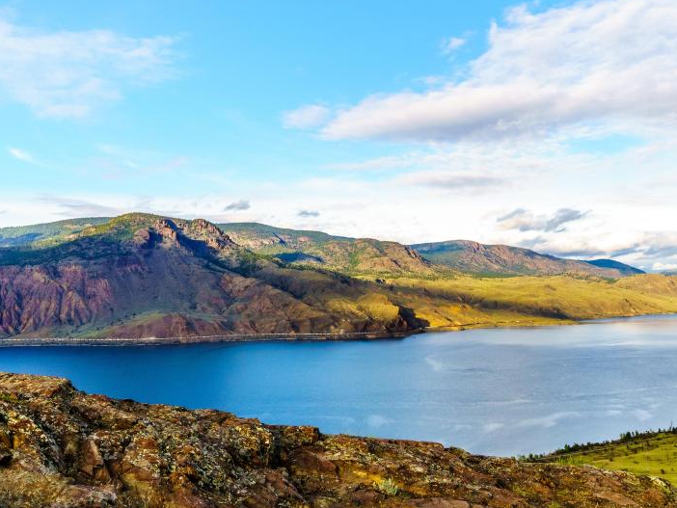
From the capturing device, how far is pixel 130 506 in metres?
9.27

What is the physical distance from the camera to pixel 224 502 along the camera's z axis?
1033cm

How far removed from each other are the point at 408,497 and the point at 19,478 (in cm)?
831

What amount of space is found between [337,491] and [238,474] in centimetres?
257

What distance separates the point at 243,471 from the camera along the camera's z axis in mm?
12045

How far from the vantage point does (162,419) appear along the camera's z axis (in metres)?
13.6

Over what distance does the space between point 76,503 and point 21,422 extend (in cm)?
259

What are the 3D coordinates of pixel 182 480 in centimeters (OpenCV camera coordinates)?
(-309, 453, 1047)

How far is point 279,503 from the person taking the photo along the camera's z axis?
11318mm

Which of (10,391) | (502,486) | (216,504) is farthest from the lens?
(502,486)

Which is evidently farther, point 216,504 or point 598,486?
point 598,486

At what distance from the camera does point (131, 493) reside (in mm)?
9857

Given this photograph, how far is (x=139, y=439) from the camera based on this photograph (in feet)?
37.5

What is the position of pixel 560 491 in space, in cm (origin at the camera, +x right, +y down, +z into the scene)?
(636, 680, 1477)

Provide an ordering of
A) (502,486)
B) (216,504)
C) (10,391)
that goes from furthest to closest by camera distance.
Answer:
1. (502,486)
2. (10,391)
3. (216,504)

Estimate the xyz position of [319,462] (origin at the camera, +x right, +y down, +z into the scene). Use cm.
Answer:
(-49, 564, 1409)

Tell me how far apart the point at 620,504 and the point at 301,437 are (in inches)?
353

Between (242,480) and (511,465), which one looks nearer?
(242,480)

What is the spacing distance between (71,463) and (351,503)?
6.08 m

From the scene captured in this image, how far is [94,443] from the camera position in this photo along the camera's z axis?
10830mm

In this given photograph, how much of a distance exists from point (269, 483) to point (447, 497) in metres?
4.40

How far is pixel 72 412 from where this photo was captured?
12.1m

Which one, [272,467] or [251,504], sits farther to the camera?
[272,467]
